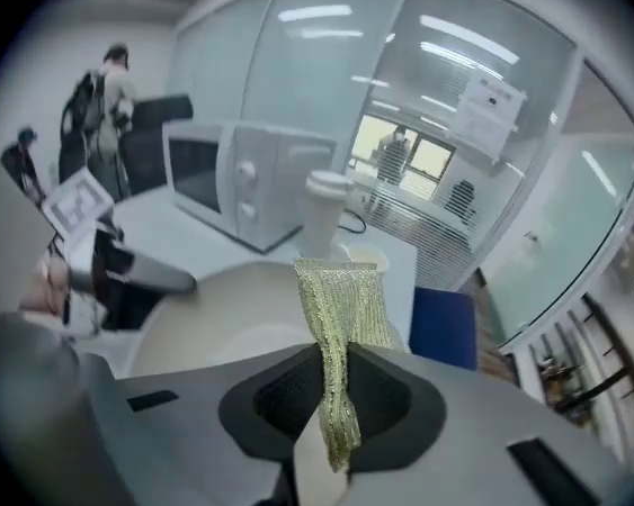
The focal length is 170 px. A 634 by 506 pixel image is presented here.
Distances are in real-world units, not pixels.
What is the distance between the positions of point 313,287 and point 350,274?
0.03 metres

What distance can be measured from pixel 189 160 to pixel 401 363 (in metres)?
0.53

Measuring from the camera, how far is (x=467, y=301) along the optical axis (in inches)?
12.27

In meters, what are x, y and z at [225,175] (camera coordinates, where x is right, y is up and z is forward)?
(-0.176, 0.147, 0.297)

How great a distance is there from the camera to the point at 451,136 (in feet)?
2.21

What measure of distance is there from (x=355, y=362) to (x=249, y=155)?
32.6cm

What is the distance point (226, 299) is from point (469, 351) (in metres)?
0.41

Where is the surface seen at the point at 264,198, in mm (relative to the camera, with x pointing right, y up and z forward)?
(-100, 102, 310)

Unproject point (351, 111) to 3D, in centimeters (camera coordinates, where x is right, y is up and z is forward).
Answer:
(19.2, 86.9, 86.4)

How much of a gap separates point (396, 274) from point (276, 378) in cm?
43.5

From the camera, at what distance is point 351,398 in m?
0.09

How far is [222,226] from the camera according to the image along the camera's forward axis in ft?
1.29

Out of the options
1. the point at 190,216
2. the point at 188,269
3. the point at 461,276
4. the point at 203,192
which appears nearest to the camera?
the point at 188,269

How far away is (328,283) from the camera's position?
10.8 centimetres

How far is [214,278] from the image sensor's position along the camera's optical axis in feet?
0.71

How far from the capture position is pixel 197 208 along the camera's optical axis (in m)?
0.41

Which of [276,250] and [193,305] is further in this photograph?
[276,250]

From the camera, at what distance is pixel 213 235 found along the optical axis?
1.323ft

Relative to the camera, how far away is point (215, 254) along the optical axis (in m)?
0.36

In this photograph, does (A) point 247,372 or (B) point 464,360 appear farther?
(B) point 464,360

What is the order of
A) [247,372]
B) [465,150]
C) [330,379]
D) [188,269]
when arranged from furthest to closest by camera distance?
[465,150] → [188,269] → [330,379] → [247,372]

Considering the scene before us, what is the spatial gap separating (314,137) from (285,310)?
1.202ft

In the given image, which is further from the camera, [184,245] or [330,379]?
[184,245]
